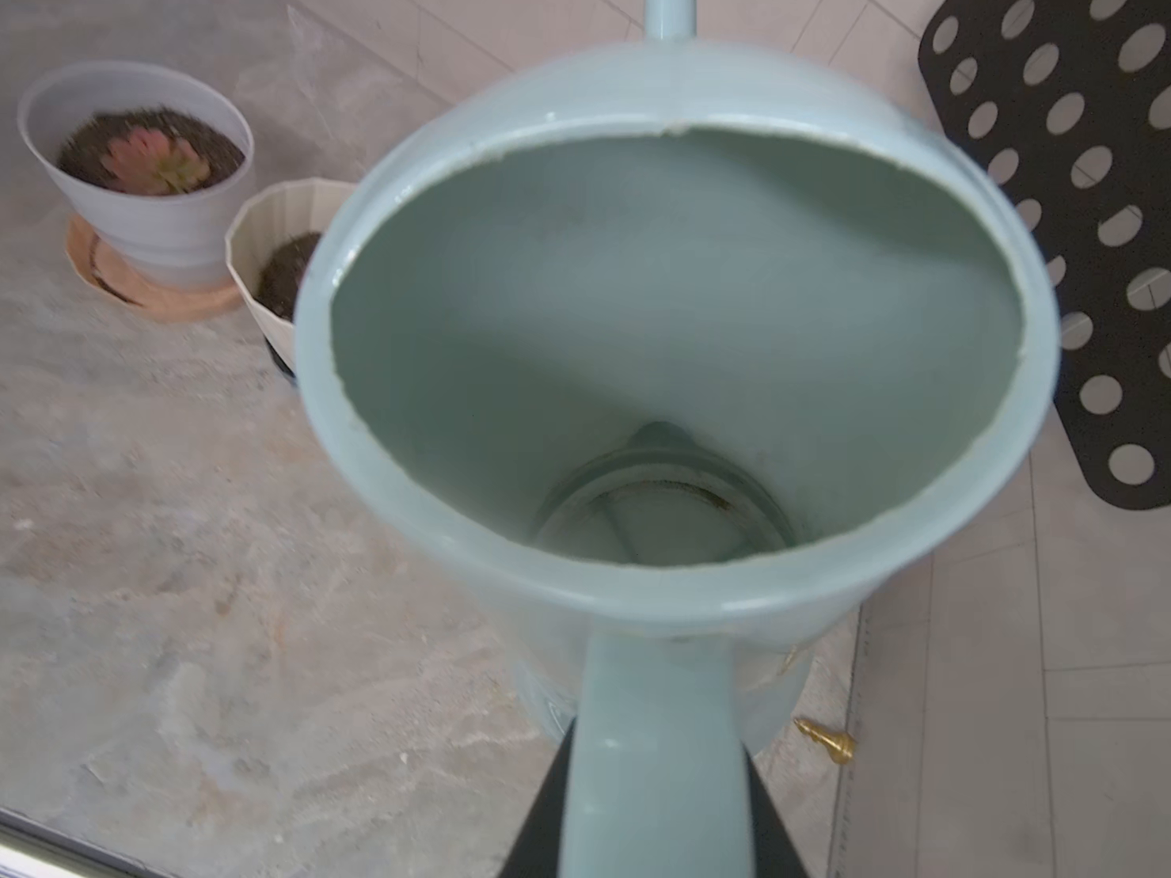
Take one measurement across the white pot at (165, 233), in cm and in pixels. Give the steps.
Real span ≈ 13.7 cm
Edge pixels: (89, 222), (219, 92)
Span in the image = √((219 − 89)² + (222 − 92)²) = 184 px
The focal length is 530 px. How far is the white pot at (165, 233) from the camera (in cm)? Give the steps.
Distance from the camera = focal length × real span / span in the image = 530 × 13.7 / 184 = 39.5 cm
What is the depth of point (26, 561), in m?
0.369
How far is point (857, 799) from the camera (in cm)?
56.4
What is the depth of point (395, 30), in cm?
62.8
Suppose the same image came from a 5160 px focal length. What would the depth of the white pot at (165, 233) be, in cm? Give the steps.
Distance from the camera = focal length × real span / span in the image = 5160 × 13.7 / 184 = 384.2 cm
